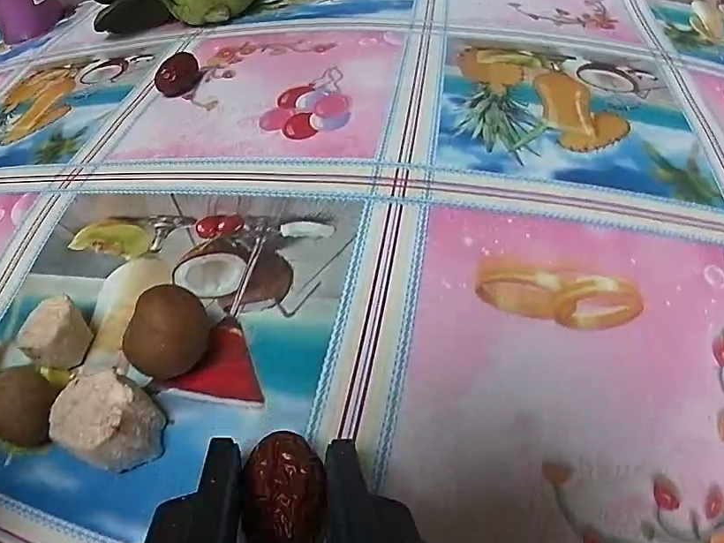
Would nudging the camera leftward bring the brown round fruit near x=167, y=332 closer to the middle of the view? yes
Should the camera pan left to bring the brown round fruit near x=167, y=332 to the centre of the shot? yes
